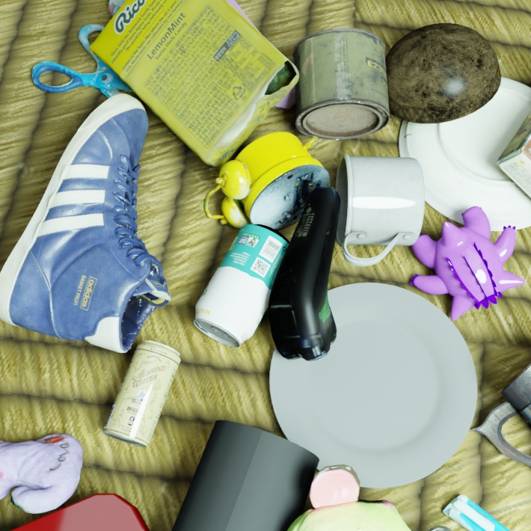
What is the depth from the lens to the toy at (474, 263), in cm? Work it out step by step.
Edge pixels: (412, 285), (514, 228)
Real size across the line of sight ~ 10.5 cm
Size in pixels = sqrt((514 - 412)**2 + (285 - 228)**2) = 117 px
Focal length ~ 690 px
Depth = focal length * real size / size in pixels = 690 * 10.5 / 117 = 61.9 cm
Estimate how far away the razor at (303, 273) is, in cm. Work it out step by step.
Edge pixels: (313, 189), (308, 361)
Real size across the line of sight ~ 14.6 cm
Size in pixels = sqrt((313 - 308)**2 + (361 - 189)**2) = 172 px
Depth = focal length * real size / size in pixels = 690 * 14.6 / 172 = 58.6 cm
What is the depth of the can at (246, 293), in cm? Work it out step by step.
Edge pixels: (275, 231), (213, 339)
Real size across the line of sight ~ 10.8 cm
Size in pixels = sqrt((275 - 213)**2 + (339 - 231)**2) = 125 px
Depth = focal length * real size / size in pixels = 690 * 10.8 / 125 = 59.6 cm
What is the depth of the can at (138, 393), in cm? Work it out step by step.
Edge pixels: (161, 343), (124, 441)
Real size across the line of sight ~ 8.6 cm
Size in pixels = sqrt((161 - 124)**2 + (441 - 343)**2) = 105 px
Depth = focal length * real size / size in pixels = 690 * 8.6 / 105 = 56.5 cm
